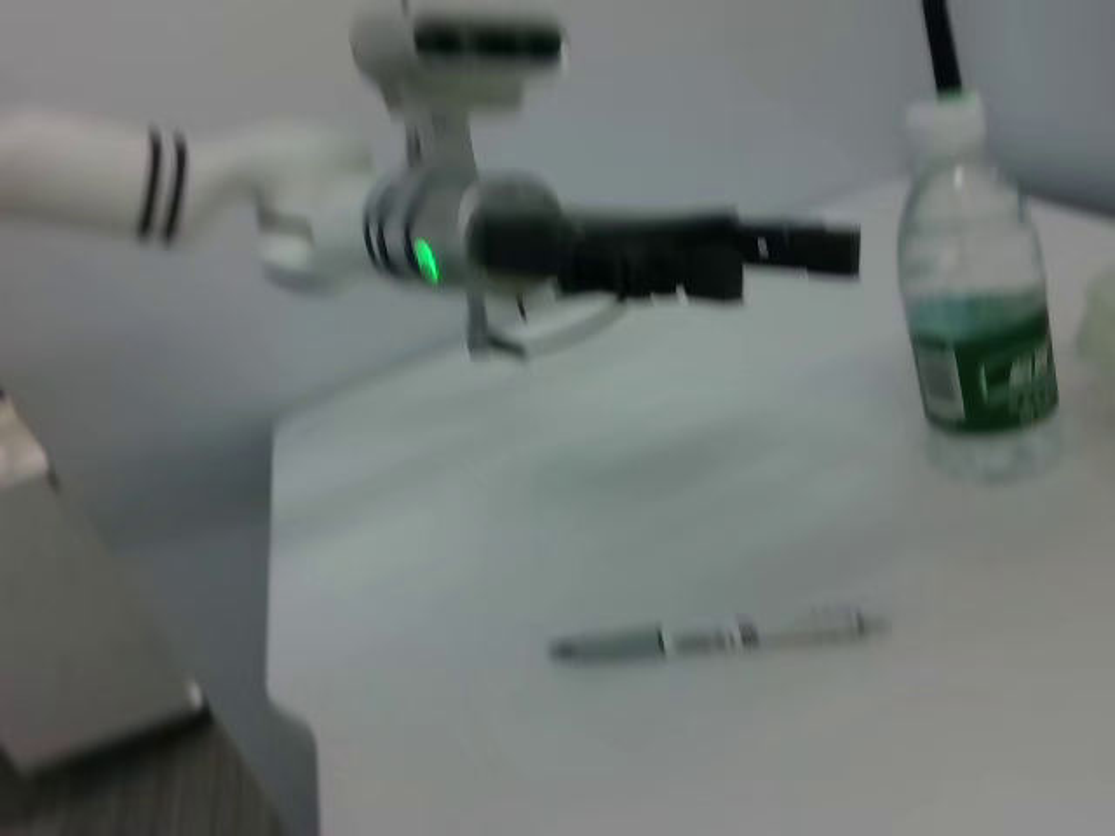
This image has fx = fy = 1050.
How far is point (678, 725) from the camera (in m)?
0.419
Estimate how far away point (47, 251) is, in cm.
76.9
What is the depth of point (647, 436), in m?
0.645
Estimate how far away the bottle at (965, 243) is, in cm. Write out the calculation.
Real size ≈ 17.5 cm
Edge pixels: (940, 99), (1007, 480)
Size in the image = √((1007 - 940)² + (480 - 99)²) = 387 px
Depth = focal length × real size / size in the image = 1050 × 17.5 / 387 = 47.5 cm
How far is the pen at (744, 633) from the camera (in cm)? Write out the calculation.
Real size ≈ 14.4 cm
Edge pixels: (551, 653), (880, 620)
Size in the image = √((880 - 551)² + (653 - 620)²) = 331 px
Depth = focal length × real size / size in the image = 1050 × 14.4 / 331 = 45.7 cm
